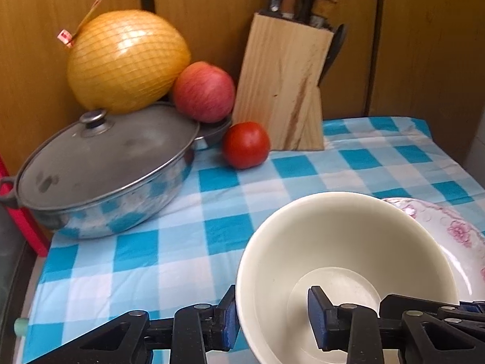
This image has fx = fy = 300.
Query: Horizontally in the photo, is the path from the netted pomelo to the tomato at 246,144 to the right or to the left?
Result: Right
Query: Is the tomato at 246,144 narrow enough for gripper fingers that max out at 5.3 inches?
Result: Yep
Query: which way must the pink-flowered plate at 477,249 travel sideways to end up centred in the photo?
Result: Left
